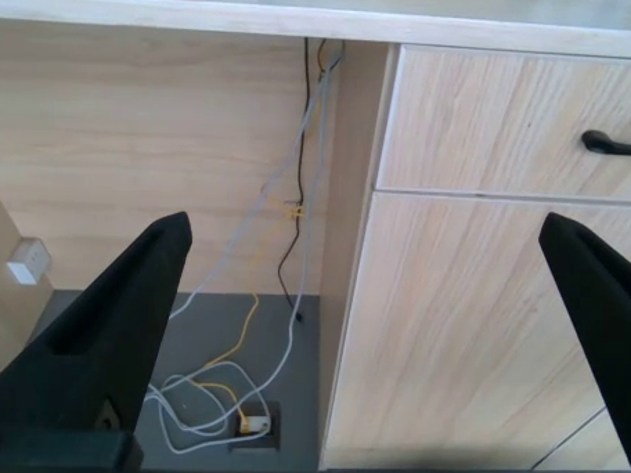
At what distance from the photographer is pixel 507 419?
0.754 meters

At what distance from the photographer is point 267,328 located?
1.253 meters

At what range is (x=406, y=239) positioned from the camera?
1.462 feet

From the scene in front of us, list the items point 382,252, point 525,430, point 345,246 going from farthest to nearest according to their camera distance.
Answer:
point 525,430 → point 345,246 → point 382,252

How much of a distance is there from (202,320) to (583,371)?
92.2 cm

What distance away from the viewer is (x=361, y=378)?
2.163ft

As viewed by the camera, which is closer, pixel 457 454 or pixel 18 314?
pixel 457 454

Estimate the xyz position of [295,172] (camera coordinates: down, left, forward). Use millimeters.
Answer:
(-133, 38, 1014)

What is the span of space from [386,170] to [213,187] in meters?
0.727

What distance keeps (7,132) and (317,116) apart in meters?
0.619

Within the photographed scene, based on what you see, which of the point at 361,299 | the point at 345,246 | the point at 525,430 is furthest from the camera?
the point at 525,430

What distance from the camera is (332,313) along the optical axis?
0.735 metres

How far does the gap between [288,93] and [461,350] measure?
55.7cm

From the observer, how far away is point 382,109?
35.2cm

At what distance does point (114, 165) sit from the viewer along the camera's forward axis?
1026 millimetres

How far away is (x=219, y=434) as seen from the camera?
1.082m

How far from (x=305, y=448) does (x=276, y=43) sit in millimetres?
851

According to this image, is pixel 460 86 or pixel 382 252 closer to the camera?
pixel 460 86

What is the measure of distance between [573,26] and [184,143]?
0.804m

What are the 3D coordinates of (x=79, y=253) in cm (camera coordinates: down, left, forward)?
(4.7, 59.3, 122.8)

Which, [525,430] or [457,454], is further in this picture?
[457,454]

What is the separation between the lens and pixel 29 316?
1.201 m

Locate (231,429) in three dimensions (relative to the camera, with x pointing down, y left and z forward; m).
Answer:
(0.447, 0.188, 1.089)
